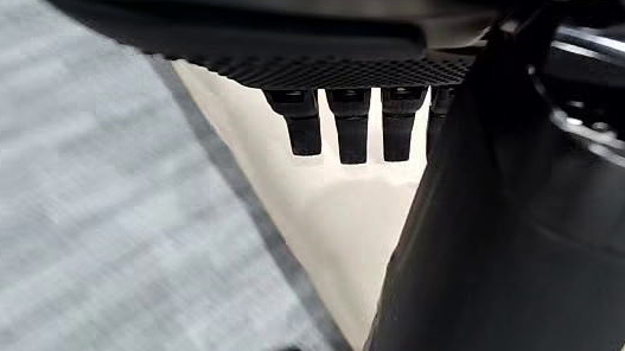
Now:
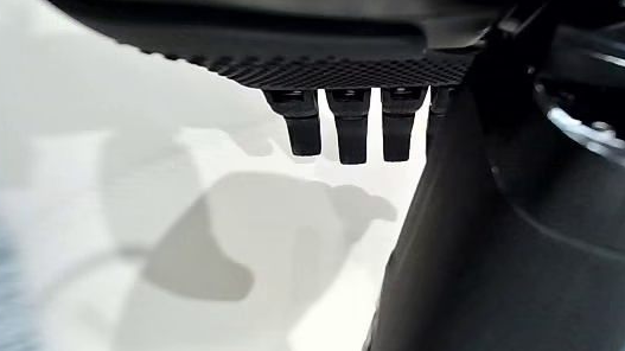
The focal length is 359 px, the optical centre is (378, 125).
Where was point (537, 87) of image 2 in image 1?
on the gripper
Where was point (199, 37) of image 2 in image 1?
on the gripper
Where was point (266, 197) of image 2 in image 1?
hidden
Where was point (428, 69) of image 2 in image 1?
on the gripper
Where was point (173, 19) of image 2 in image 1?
on the gripper
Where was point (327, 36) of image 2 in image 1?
on the gripper
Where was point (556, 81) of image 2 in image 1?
on the gripper
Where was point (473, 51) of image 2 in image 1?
on the gripper
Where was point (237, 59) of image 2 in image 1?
on the gripper
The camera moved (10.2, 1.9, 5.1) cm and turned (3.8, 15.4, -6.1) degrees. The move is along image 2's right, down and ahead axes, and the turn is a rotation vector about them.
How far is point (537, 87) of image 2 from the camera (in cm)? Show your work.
Same point in image 1: it moves with the camera, so can't triangulate
Depth by eye ≈ 6.0 cm
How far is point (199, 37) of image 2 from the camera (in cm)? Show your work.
Same point in image 1: it moves with the camera, so can't triangulate
Depth by eye ≈ 6.4 cm
